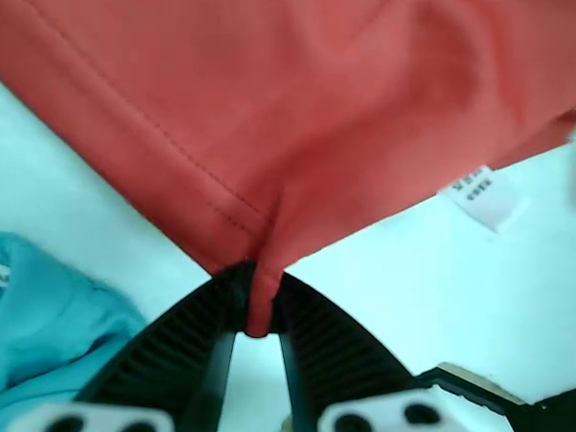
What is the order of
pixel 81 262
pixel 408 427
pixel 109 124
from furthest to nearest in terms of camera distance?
pixel 81 262
pixel 109 124
pixel 408 427

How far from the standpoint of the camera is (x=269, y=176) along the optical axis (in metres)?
0.14

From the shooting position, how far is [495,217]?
153 millimetres

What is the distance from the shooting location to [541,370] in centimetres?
19.4

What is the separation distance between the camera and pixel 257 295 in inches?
4.77

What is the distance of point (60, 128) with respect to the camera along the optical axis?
4.99 inches

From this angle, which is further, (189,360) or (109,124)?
(109,124)

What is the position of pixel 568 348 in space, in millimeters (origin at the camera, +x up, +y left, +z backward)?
(-57, -121, -188)

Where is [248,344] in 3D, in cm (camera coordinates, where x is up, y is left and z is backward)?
(-5.3, 1.6, -17.7)

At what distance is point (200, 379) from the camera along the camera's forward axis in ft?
0.28

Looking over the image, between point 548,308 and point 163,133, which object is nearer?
point 163,133

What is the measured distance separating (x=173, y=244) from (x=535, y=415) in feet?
0.62

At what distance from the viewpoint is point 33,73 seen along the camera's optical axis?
0.12 m

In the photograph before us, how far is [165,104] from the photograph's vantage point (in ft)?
0.41

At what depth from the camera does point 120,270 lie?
0.15m

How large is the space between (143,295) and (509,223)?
5.31 inches

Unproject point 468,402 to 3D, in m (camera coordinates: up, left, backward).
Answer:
(-0.084, -0.081, -0.197)

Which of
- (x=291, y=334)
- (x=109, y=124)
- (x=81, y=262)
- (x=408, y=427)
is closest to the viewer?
(x=408, y=427)

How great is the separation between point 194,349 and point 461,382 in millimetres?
147

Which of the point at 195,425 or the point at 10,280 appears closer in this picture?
the point at 195,425

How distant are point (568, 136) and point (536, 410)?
0.14m

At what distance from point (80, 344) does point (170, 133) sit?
8.6cm

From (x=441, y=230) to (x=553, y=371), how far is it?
0.10 meters
